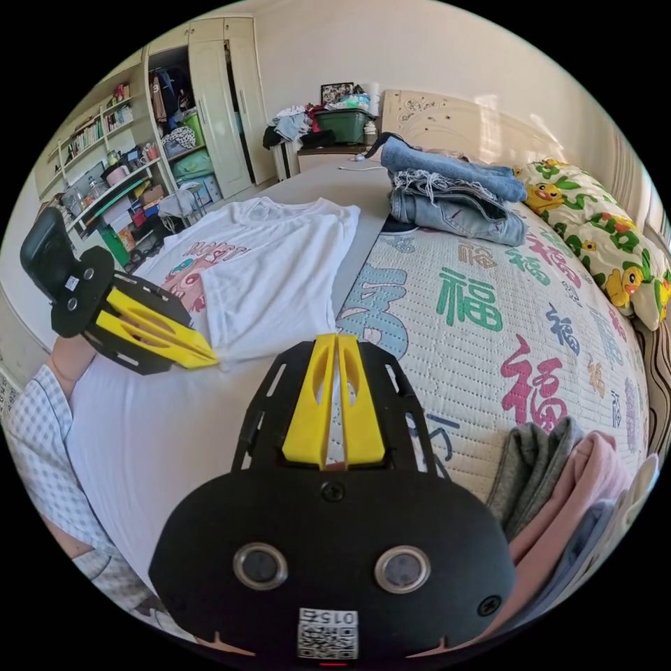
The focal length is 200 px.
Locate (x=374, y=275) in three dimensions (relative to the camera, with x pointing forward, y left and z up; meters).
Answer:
(0.297, -0.061, 0.105)

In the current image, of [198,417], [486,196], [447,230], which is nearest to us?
[198,417]

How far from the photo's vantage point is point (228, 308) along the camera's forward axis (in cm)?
26.1

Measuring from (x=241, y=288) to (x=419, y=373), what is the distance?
11.02 inches

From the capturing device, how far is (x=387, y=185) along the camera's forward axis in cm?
59.1

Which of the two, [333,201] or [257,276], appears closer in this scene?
[257,276]

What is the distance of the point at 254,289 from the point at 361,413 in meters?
0.27

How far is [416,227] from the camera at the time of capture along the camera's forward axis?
1.254ft

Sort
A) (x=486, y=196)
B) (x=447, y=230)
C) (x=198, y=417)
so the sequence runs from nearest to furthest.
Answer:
(x=198, y=417) → (x=486, y=196) → (x=447, y=230)

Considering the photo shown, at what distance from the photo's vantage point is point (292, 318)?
24.7cm

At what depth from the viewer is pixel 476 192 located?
0.846ft

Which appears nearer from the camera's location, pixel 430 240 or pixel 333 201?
pixel 430 240

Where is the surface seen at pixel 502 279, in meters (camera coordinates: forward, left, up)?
(0.284, -0.315, 0.118)

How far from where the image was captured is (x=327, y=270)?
0.971 ft

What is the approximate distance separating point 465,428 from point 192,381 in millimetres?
319

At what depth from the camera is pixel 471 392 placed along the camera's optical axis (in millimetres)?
187

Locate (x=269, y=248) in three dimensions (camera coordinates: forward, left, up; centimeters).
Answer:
(33.8, 12.7, 17.7)

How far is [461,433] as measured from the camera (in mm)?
166

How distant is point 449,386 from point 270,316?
23.6 centimetres

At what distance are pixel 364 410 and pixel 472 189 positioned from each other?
17.76 inches

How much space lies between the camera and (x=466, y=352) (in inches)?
8.41

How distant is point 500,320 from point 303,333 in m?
0.29

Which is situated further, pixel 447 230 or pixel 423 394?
pixel 447 230
